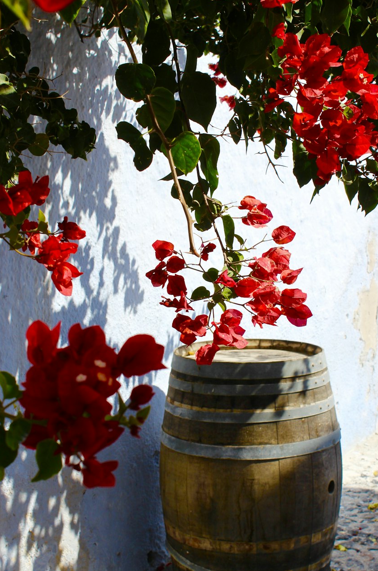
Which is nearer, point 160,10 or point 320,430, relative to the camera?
point 160,10

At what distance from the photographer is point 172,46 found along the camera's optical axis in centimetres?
239

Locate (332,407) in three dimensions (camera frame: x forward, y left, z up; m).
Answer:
(1.88, -0.44, -0.38)

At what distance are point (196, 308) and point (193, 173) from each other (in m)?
0.53

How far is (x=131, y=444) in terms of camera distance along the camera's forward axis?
2116 mm

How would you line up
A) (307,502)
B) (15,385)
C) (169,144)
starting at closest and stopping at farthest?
1. (15,385)
2. (169,144)
3. (307,502)

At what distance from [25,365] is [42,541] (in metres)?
0.53

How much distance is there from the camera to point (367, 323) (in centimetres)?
366

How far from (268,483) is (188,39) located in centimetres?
119

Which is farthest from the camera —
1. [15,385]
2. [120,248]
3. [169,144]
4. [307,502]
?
[120,248]

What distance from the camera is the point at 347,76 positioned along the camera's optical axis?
41.7 inches

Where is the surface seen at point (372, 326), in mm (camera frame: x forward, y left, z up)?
(3718, -1114, -248)

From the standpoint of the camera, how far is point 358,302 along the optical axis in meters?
3.56

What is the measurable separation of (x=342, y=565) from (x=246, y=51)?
6.36ft

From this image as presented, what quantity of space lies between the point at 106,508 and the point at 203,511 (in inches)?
16.5

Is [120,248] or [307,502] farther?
[120,248]

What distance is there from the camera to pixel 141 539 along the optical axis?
7.05ft

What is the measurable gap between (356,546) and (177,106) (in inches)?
76.7

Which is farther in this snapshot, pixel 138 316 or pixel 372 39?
pixel 138 316

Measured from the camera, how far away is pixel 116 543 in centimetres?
205

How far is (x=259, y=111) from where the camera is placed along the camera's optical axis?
152 centimetres

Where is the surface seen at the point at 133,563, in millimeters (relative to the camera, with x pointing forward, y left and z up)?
(2121, 195, -969)

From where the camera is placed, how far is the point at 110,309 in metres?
2.06
